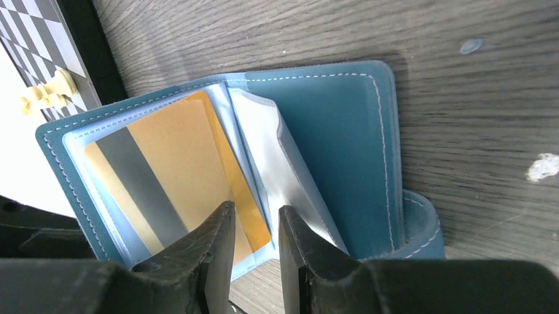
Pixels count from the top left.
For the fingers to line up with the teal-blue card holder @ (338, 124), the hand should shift 2.8 cm to the right.
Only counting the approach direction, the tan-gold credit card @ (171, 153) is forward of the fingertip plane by 1.2 cm.
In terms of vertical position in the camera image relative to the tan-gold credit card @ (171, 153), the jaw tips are further down.
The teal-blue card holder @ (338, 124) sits 10.4 cm from the camera.
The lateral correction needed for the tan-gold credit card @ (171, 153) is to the left.
